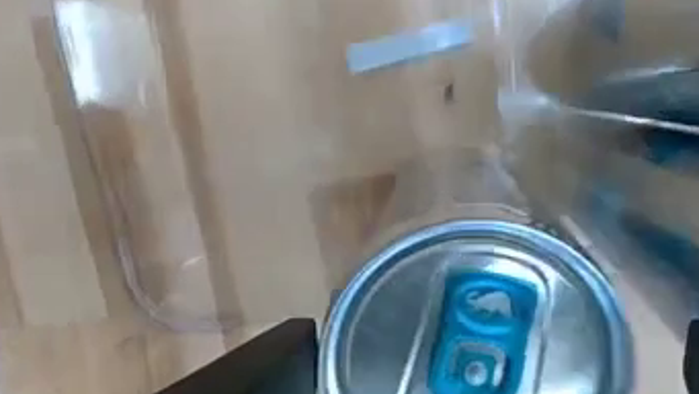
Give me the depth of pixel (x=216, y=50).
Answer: 0.243 m.
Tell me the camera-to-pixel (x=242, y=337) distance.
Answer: 0.260 m.
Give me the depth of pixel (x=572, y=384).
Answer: 0.099 m.
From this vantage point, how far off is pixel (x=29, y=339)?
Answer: 0.273 m.
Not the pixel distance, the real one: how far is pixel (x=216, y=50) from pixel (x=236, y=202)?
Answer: 0.054 m.
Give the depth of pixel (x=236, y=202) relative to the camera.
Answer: 0.251 m.
